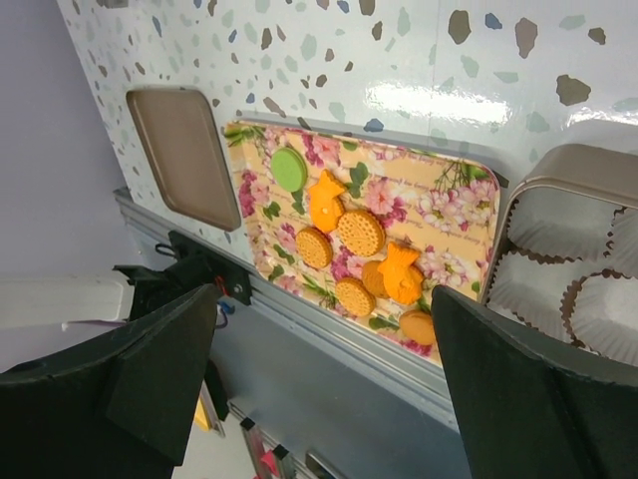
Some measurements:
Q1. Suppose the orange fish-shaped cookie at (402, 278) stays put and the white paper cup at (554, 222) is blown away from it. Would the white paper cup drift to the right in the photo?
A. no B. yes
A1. B

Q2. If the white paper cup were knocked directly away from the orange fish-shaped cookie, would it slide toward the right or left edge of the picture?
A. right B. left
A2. A

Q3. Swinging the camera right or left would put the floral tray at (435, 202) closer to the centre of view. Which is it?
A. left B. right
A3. B

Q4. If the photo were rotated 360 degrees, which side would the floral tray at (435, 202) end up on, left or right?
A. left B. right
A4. B

